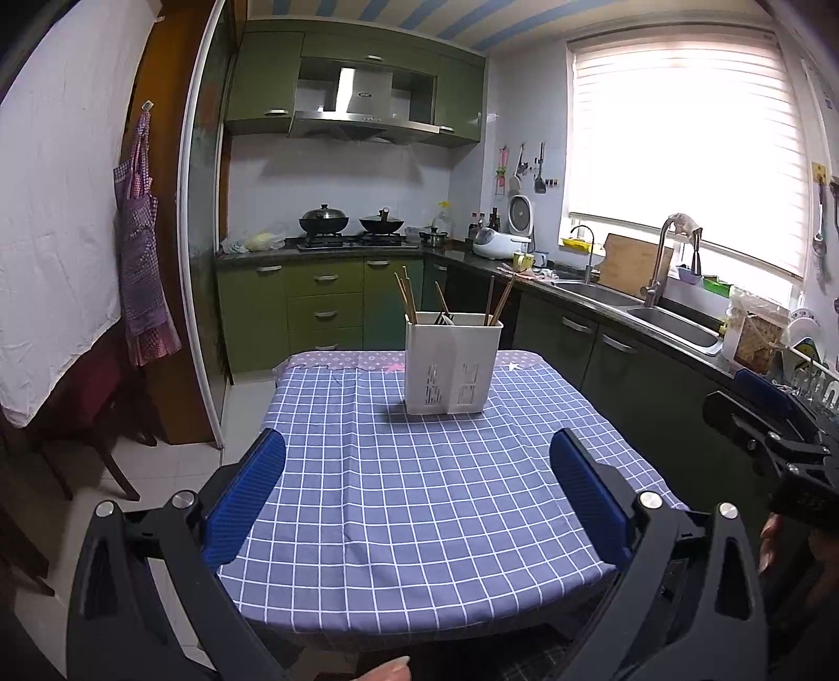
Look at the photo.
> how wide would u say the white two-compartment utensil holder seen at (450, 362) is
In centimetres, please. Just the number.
13.8
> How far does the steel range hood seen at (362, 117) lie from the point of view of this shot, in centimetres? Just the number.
158.8
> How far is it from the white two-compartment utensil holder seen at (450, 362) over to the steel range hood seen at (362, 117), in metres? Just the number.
1.824
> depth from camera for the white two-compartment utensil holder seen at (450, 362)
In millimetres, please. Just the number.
486
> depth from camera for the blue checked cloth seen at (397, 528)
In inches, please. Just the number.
12.3
